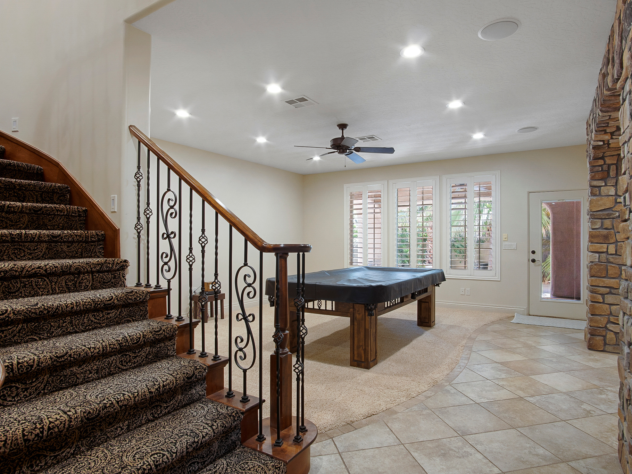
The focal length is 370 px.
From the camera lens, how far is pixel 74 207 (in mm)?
2665

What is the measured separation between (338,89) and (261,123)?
1.33 m

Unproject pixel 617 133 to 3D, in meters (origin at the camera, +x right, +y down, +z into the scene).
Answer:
(2.88, -0.99, 3.49)

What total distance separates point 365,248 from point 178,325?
17.8 ft

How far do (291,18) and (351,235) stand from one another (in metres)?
5.37

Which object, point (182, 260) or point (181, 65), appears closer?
point (181, 65)

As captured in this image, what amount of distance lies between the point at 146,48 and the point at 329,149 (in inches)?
128

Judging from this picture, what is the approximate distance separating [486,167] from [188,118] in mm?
4741

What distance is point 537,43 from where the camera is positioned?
264 cm

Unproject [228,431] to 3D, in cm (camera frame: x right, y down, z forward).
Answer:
(-42, 93, 177)

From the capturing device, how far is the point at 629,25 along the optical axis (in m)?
1.64

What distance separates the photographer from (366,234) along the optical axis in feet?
24.0

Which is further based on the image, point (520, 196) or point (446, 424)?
point (520, 196)

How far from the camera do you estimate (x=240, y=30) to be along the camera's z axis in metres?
2.56

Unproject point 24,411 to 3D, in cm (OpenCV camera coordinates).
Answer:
(-112, 67, 144)

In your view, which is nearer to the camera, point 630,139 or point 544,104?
point 630,139

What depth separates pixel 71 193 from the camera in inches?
113

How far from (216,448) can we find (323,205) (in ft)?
21.0

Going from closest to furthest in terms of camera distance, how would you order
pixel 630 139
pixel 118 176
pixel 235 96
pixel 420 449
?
1. pixel 630 139
2. pixel 420 449
3. pixel 118 176
4. pixel 235 96

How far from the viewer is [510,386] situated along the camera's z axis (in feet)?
9.96

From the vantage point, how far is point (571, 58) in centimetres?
284

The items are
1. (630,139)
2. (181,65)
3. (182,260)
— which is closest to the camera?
(630,139)

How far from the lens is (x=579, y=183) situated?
18.1ft
